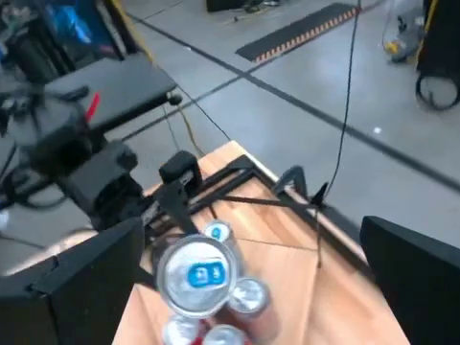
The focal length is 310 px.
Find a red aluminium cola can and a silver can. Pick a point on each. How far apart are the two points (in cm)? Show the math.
Red aluminium cola can: pixel (185, 330), depth ≈ 42.7 cm
Silver can: pixel (249, 305), depth ≈ 42.9 cm
Gap in the image plane ≈ 9.5 cm
Depth gap = 42.9 - 42.7 = 0.2 cm
Total distance = sqrt(gap in the image plane^2 + depth gap^2) = sqrt(9.5^2 + 0.2^2) = 9.5 cm
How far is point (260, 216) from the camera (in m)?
0.741
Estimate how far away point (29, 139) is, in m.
0.294
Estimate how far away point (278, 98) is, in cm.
259.4
